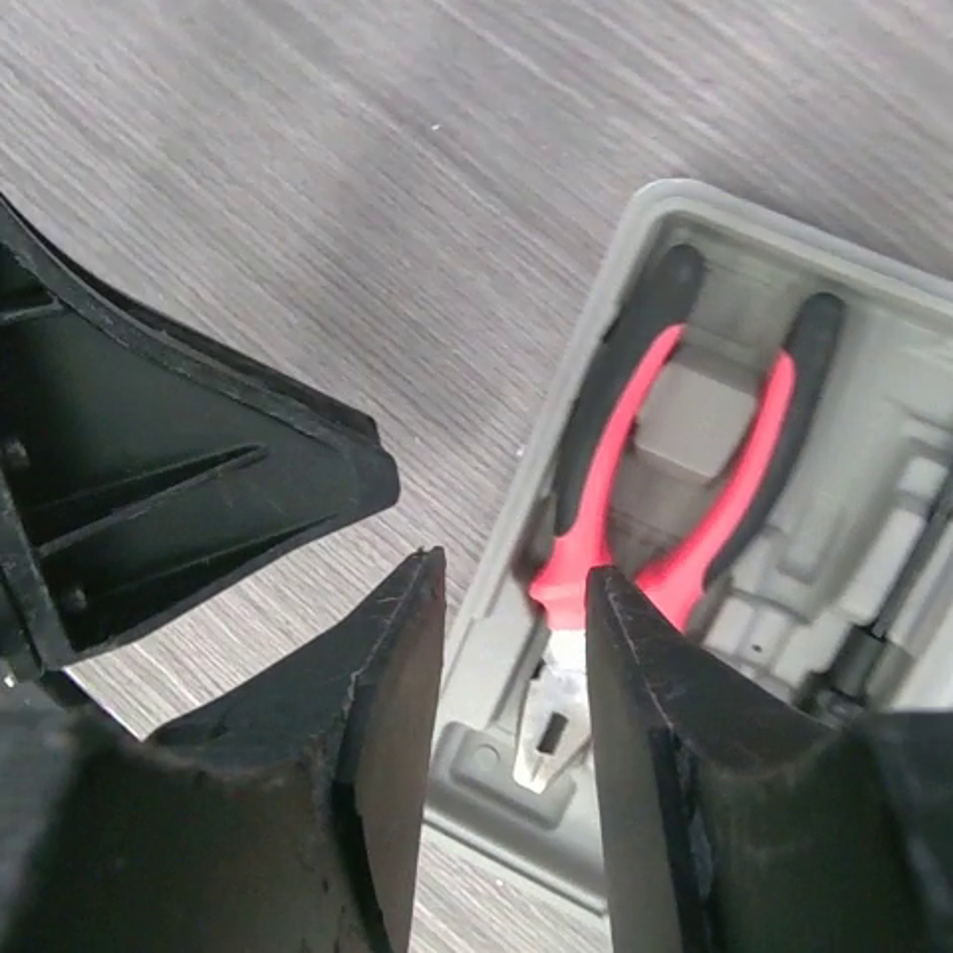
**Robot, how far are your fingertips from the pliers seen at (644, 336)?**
9.3 cm from the fingertips.

